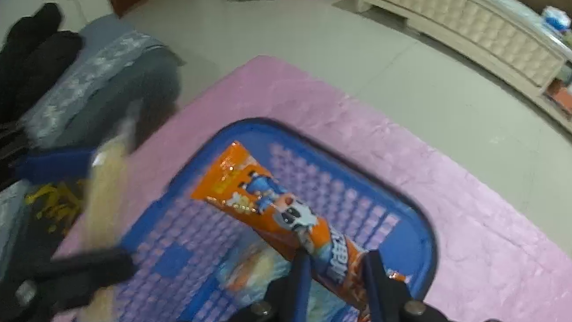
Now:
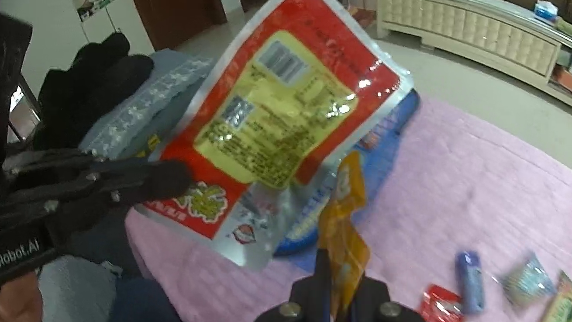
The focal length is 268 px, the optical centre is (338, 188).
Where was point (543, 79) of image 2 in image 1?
[537, 90]
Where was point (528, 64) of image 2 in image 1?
[523, 71]
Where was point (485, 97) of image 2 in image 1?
[471, 101]
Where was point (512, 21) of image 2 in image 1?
[517, 23]
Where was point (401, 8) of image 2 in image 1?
out of view
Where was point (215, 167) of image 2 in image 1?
moved
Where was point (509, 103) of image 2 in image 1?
[496, 111]
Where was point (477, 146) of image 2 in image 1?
[483, 244]
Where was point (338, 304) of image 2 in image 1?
moved
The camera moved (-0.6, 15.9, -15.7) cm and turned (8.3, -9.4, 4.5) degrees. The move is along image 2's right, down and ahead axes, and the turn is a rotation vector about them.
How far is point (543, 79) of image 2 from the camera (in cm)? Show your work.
Match in image 1: (537, 90)
Lens distortion: too large to triangulate
Depth ≈ 104.3 cm
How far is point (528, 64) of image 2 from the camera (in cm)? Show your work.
Match in image 1: (523, 71)
Lens distortion: too large to triangulate
Depth ≈ 106.0 cm
